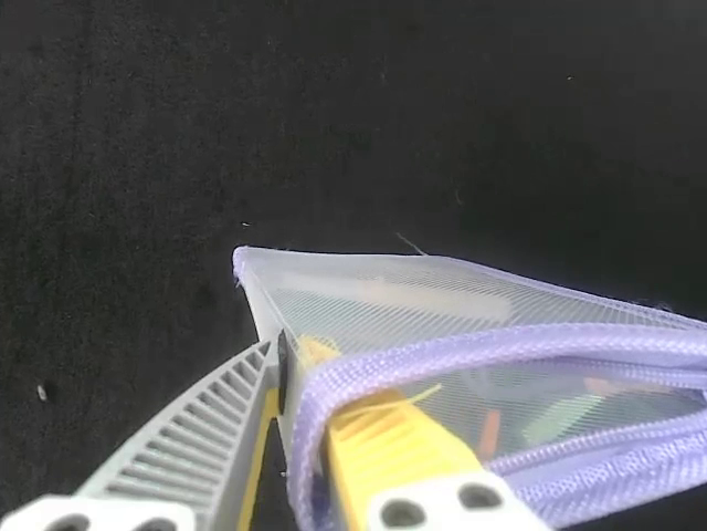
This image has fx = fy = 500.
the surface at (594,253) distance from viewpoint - 13 inches
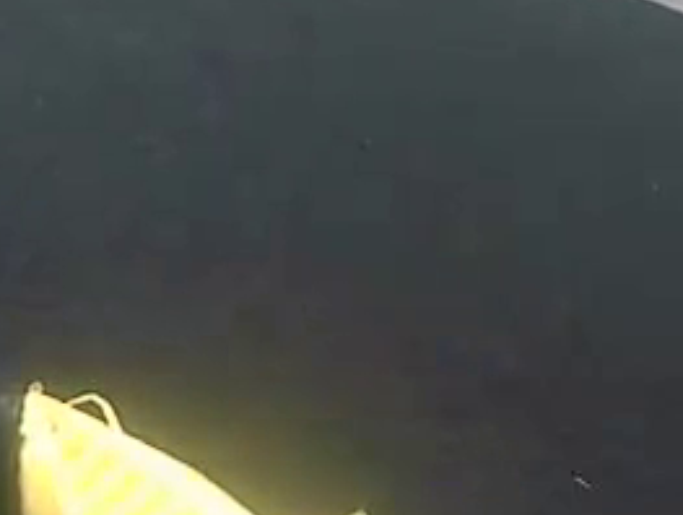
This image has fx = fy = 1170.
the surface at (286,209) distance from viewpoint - 13 inches
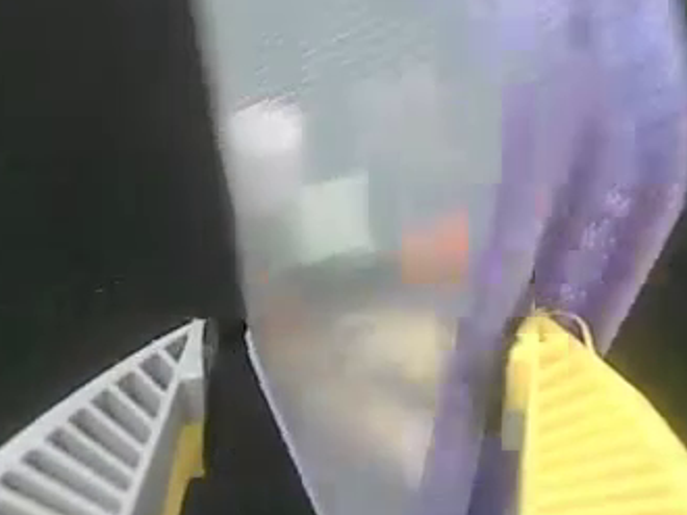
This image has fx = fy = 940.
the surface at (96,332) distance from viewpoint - 14 inches
